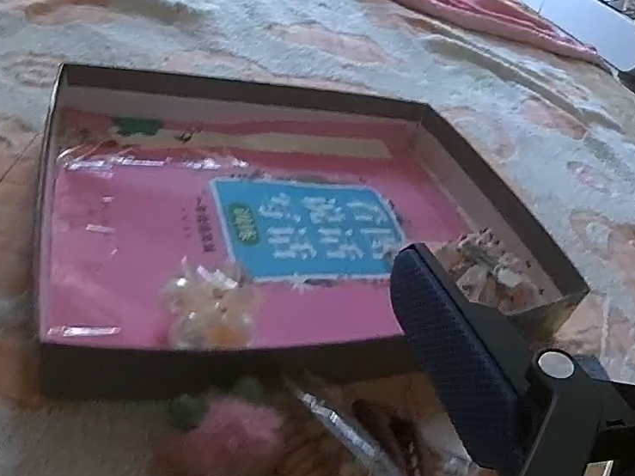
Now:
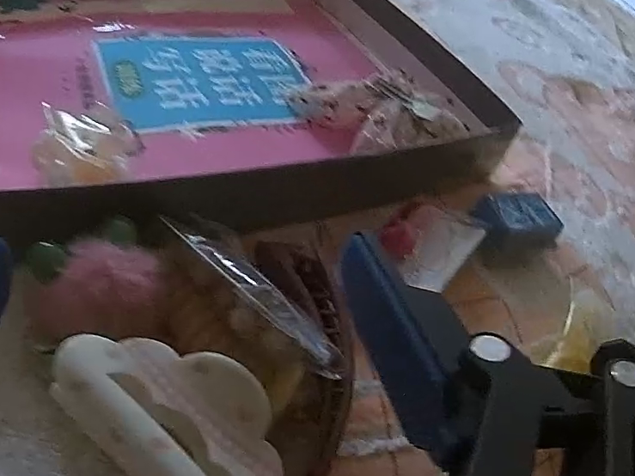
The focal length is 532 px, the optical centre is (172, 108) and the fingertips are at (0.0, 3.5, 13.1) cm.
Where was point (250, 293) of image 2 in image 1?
[354, 450]
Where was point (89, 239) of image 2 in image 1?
[223, 395]
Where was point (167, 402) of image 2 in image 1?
out of view
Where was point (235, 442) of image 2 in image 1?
out of view
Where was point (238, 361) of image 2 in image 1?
out of view
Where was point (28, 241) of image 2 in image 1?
[168, 393]
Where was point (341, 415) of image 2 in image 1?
out of view
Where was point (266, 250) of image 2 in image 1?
[367, 409]
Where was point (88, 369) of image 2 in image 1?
out of view
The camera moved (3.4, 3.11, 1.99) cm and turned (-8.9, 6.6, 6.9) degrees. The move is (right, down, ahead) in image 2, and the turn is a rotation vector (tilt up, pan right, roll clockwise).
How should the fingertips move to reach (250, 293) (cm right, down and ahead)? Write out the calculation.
Same point in image 1: (354, 450)
Lens distortion: too large to triangulate
Depth ≈ 13.9 cm
Right of the camera ≈ 2.2 cm
Down from the camera ≈ 5.1 cm
From the fingertips = (right, down, depth) − fingertips = (2.2, 5.1, 13.9) − (0.0, 3.5, 13.1) = (2.2, 1.6, 0.8) cm
Between the fingers? maybe
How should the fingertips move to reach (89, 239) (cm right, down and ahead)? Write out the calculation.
Same point in image 1: (223, 395)
Lens distortion: too large to triangulate
Depth ≈ 15.9 cm
Right of the camera = (x − centre x) × depth ÷ focal length = (89 − 172) × 15.9 ÷ 532 = -2.5 cm
Down from the camera = (y − centre y) × depth ÷ focal length = (239 − 108) × 15.9 ÷ 532 = 3.9 cm
From the fingertips = (right, down, depth) − fingertips = (-2.5, 3.9, 15.9) − (0.0, 3.5, 13.1) = (-2.5, 0.4, 2.8) cm
Between the fingers? no
